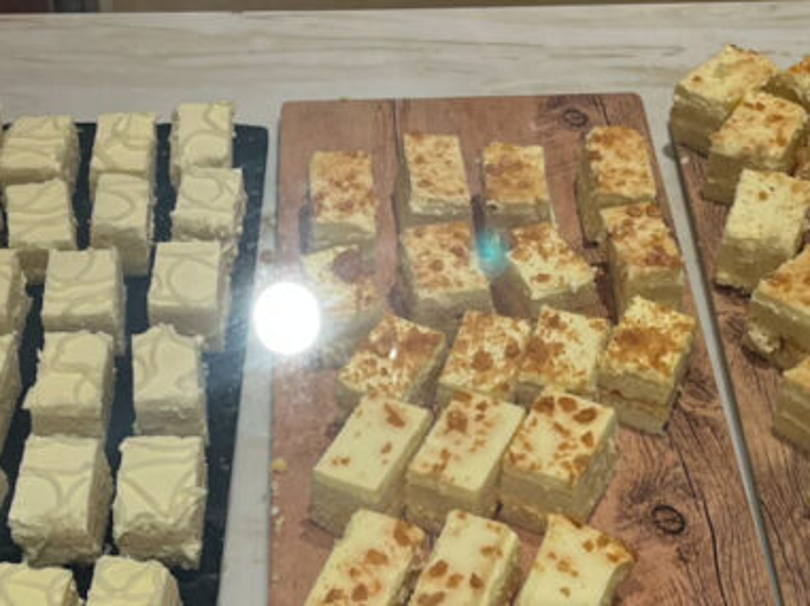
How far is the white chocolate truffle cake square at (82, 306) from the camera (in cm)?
61.8
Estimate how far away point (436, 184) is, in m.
0.665
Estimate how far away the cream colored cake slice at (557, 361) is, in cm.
58.9
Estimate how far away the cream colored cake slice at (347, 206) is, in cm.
65.8
